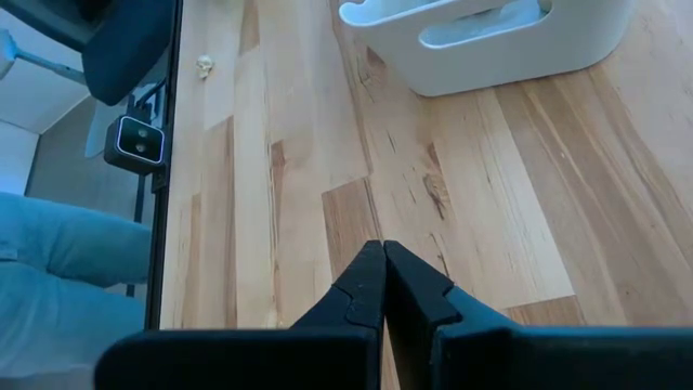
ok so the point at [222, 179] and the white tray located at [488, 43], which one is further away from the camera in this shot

The point at [222, 179], by depth.

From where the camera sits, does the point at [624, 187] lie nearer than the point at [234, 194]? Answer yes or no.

Yes.

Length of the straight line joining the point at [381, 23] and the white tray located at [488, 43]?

Around 5.6 centimetres, point to point.

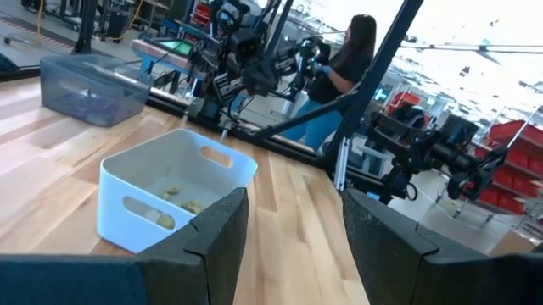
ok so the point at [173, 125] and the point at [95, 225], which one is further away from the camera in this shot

The point at [173, 125], by depth.

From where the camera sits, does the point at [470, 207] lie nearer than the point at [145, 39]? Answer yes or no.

No.

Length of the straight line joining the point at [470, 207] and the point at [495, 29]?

Around 235.5 centimetres, point to point.

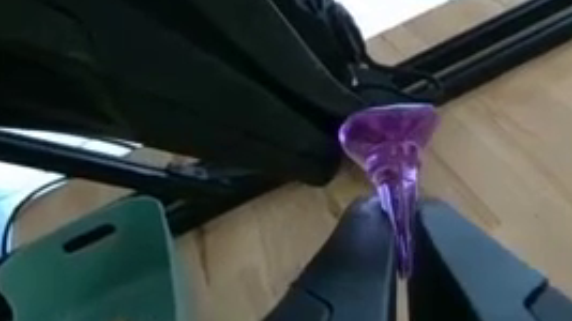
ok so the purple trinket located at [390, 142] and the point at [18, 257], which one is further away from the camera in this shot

The point at [18, 257], by depth.

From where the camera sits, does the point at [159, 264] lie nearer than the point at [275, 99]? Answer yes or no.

No.

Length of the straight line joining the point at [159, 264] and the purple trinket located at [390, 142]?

Around 52.4 centimetres, point to point.

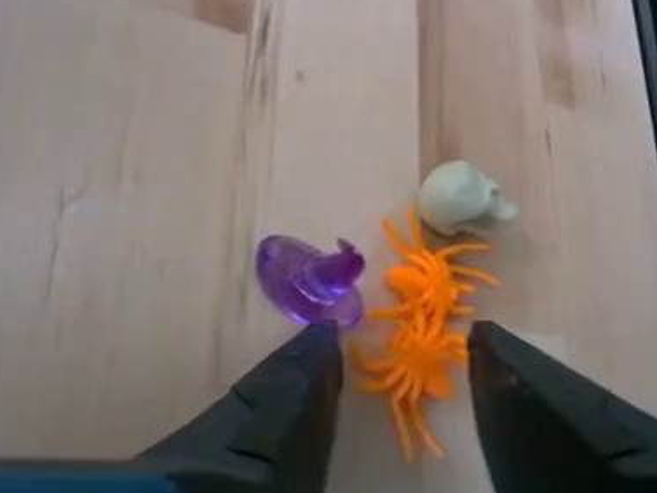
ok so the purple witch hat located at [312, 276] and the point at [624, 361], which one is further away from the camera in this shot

The point at [624, 361], by depth.

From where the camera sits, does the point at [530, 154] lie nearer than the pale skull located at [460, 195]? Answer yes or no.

No.

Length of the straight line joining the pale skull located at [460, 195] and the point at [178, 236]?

Around 5.9 centimetres, point to point.

